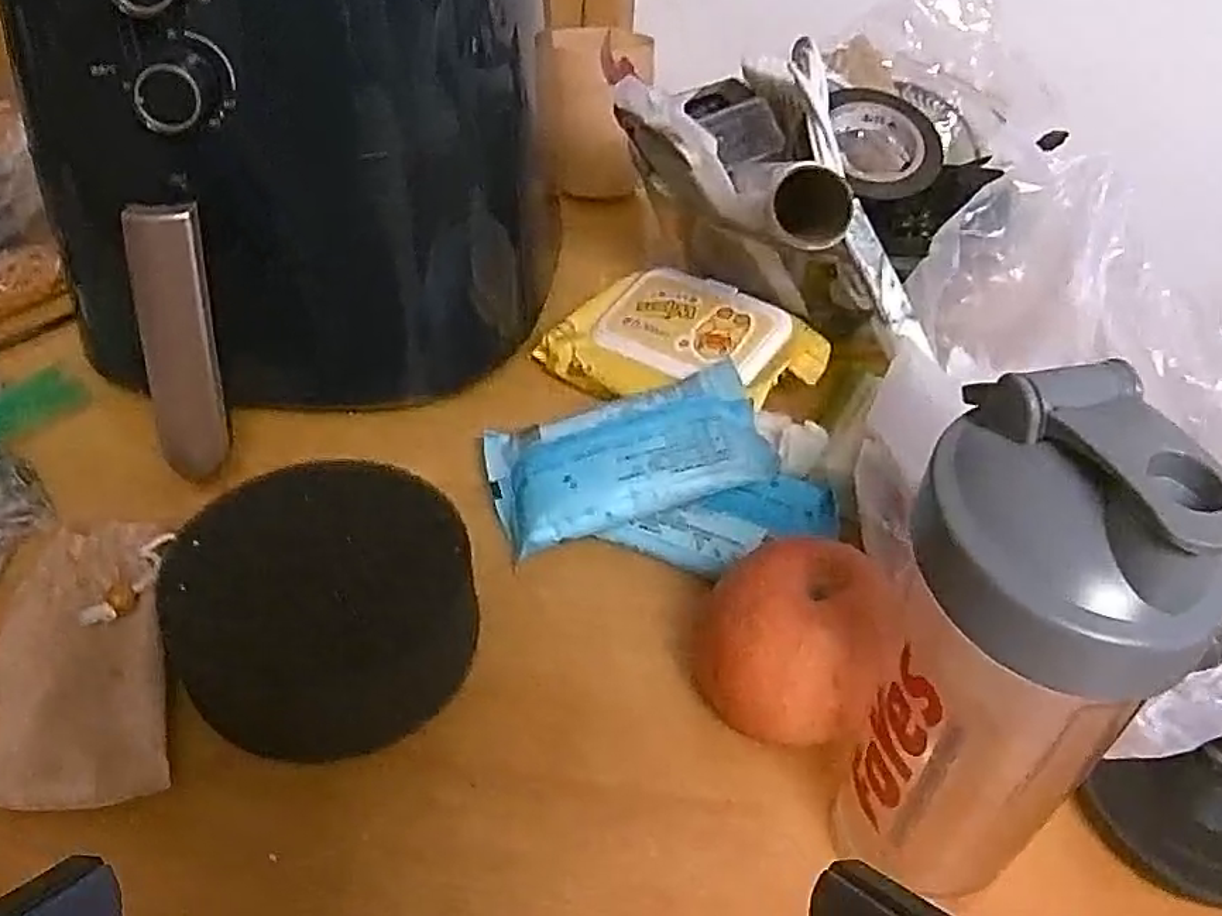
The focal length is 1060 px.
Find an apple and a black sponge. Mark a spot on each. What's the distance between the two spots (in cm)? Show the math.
Apple: pixel (793, 621), depth ~ 34.8 cm
Black sponge: pixel (323, 590), depth ~ 38.7 cm
Offset across the image ~ 16.4 cm
Depth offset = 38.7 - 34.8 = 3.9 cm
Distance = sqrt(offset across the image**2 + depth offset**2) = sqrt(16.4**2 + 3.9**2) = 16.9 cm
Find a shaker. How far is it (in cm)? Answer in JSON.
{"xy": [1075, 532], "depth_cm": 21.0}
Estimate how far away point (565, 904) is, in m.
0.348
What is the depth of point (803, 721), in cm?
35.6
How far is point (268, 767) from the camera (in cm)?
38.7
